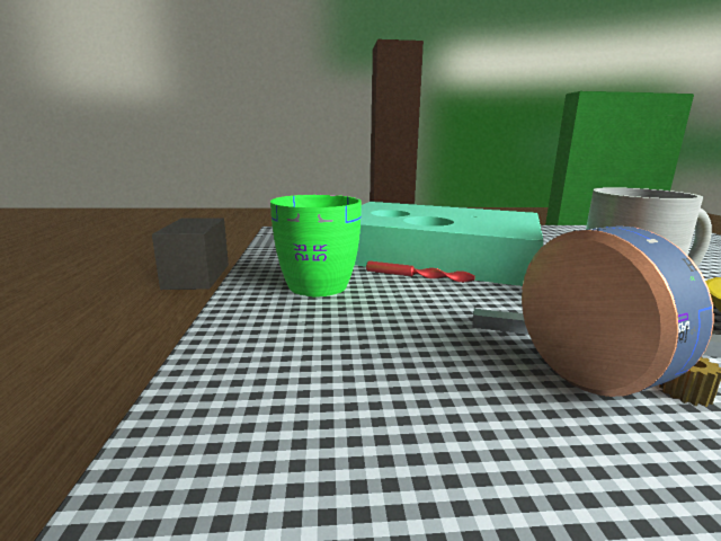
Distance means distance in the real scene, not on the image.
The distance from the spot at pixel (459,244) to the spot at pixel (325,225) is 139 millimeters.
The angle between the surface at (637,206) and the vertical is 0°.
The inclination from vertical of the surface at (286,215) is 1°.
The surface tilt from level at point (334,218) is 89°.
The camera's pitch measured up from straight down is 72°.
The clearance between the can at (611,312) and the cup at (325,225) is 138 millimeters.
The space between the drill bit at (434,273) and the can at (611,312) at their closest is 112 millimeters.
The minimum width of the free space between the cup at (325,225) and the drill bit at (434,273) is 30 millimeters.
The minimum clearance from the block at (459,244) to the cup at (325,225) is 35 millimeters.
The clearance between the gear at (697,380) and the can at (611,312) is 7 millimeters.
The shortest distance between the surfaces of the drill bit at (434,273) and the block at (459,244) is 6 millimeters.
